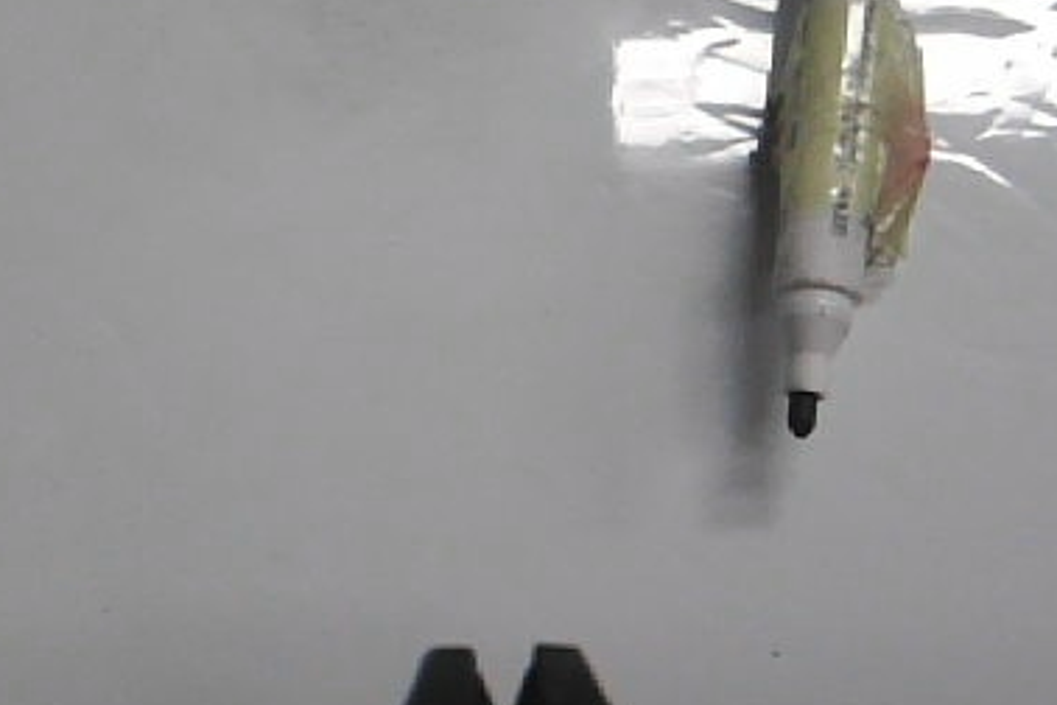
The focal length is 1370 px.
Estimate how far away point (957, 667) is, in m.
0.24
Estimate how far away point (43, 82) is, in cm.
27.2
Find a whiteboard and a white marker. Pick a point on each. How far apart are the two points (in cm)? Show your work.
Whiteboard: at (113, 244), depth ~ 26.2 cm
White marker: at (837, 107), depth ~ 24.3 cm
Offset across the image ~ 13.5 cm
Depth offset = 26.2 - 24.3 = 1.9 cm
Total distance = sqrt(offset across the image**2 + depth offset**2) = sqrt(13.5**2 + 1.9**2) = 13.6 cm
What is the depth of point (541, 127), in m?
0.27
